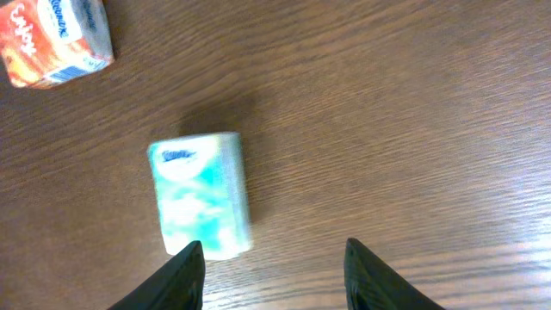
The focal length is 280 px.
### Question for the scene: gripper goes 280 millimetres ahead in its facing direction — is the small orange packet still beyond it? Return JSON.
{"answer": false}

### Determine whether the teal-and-white Kleenex tissue pack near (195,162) is positioned to the right of the gripper in the frame. Return JSON.
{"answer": false}

### sideways offset the small orange packet vs gripper
[millimetres] Return JSON. Count right as positive.
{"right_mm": -144}

### If we only count the gripper's forward direction, how far is the teal-and-white Kleenex tissue pack from the fingertips in millimetres? Return JSON.
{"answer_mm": 67}

### Homework: given the wrist camera view, must the robot's hand move up or down to point directly at the small orange packet? Return JSON.
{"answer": "up"}

